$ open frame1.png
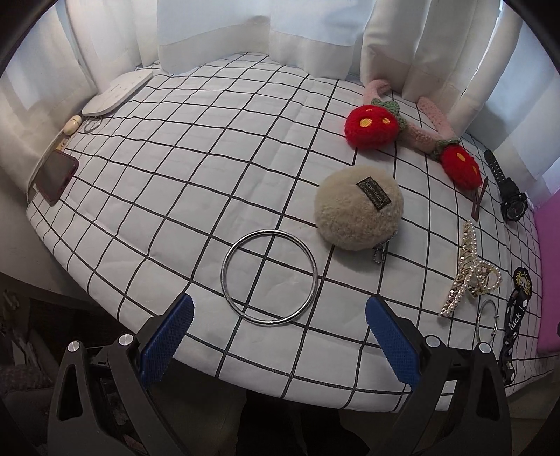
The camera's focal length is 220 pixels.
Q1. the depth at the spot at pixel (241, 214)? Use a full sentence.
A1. In camera coordinates, the spot at pixel (241, 214) has a depth of 178 mm.

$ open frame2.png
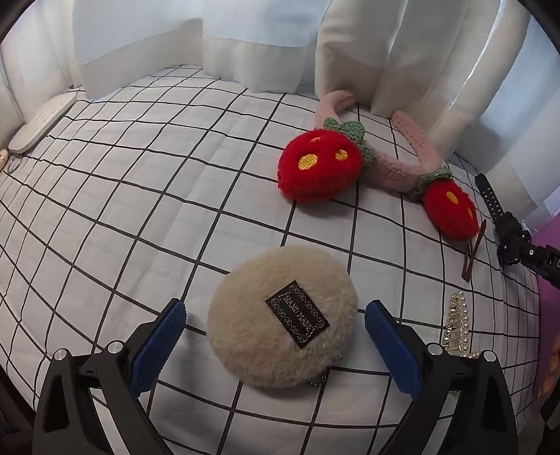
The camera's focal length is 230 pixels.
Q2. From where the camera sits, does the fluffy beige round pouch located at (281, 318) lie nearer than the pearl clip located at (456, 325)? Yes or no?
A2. yes

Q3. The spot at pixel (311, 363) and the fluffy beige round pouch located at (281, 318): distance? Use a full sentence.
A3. The distance of the spot at pixel (311, 363) from the fluffy beige round pouch located at (281, 318) is about 25 mm.

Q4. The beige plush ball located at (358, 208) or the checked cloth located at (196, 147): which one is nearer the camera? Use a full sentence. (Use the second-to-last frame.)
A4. Of the beige plush ball located at (358, 208) and the checked cloth located at (196, 147), the one in front from the camera's view is the beige plush ball.

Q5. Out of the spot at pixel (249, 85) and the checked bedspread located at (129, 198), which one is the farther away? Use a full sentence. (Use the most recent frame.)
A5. Between the spot at pixel (249, 85) and the checked bedspread located at (129, 198), the one lying at greater depth is the spot at pixel (249, 85).

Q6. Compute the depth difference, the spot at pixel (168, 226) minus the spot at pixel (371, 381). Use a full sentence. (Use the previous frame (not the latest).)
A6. The range offset of the spot at pixel (168, 226) beyond the spot at pixel (371, 381) is 45 mm.

